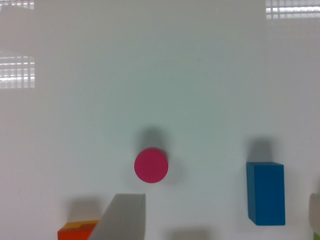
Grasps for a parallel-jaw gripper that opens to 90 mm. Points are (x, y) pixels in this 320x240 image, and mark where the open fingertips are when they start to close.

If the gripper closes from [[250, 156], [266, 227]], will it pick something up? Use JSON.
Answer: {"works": true}

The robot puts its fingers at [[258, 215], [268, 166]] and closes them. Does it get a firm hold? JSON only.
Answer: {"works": false, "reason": "too_narrow"}

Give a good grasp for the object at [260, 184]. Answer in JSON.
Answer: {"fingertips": [[238, 190], [288, 190]]}

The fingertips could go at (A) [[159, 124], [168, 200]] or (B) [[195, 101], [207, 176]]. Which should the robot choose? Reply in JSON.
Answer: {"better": "A", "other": "misses"}

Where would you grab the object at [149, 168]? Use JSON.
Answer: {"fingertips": [[127, 154], [177, 172]]}

